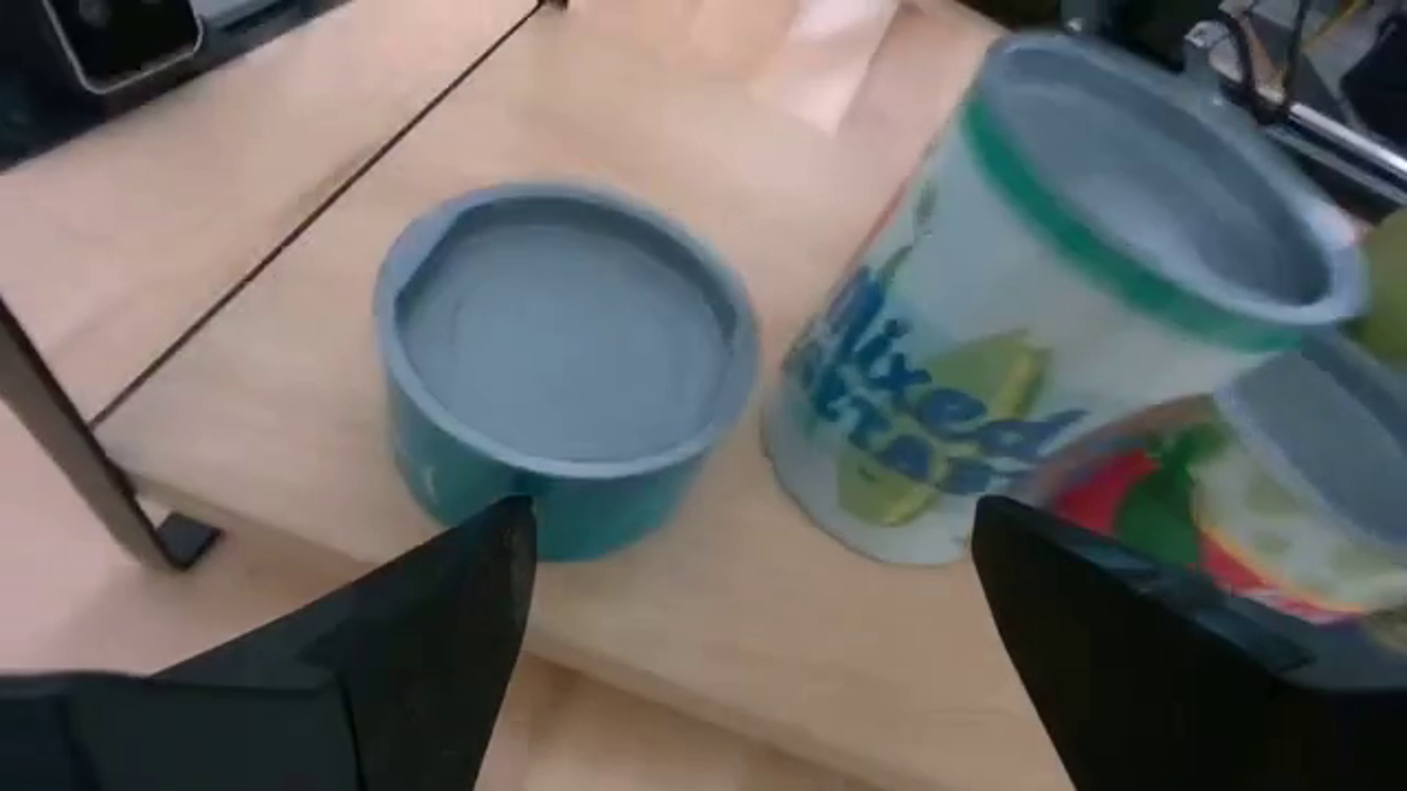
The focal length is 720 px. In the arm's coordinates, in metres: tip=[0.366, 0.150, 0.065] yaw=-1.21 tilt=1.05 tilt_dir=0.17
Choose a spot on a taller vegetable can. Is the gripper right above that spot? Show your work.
Taller vegetable can: at (1034, 330)
Spot straight below the gripper: (694, 604)
Offset right in the picture: about 0.030 m
Offset up in the picture: about 0.021 m
Picture right, in the arm's axes = (cos(yaw), sin(yaw)) = (cos(-1.21), sin(-1.21)) = (0.353, -0.936)
Picture up, in the arm's axes = (-sin(yaw), cos(yaw)) = (0.936, 0.353)
Move = offset right * picture right + offset up * picture up = 0.030 * (0.353, -0.936) + 0.021 * (0.936, 0.353) = (0.030, -0.021) m
Target = tip + move = (0.366, 0.150) + (0.030, -0.021) = (0.396, 0.129) m
Distance to move = sqrt(0.030^2 + (-0.021)^2) = 0.037 m
Lined up (within 0.02 m)? 0.037 >= 0.02, so no
